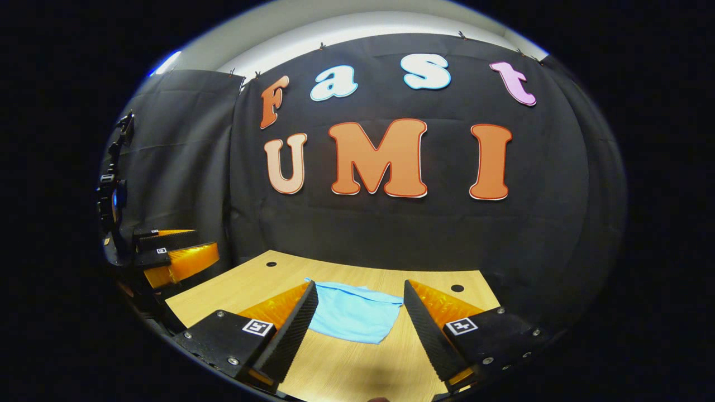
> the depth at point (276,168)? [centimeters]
Maybe 74.8 cm.
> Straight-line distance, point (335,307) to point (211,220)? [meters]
Roughly 0.787 m in a straight line.
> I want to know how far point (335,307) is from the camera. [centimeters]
Roughly 46.1 cm from the viewpoint.
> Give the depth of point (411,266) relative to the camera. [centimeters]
That's 67.1 cm.
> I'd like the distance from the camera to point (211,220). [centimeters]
About 70.6 cm.
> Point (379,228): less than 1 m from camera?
yes
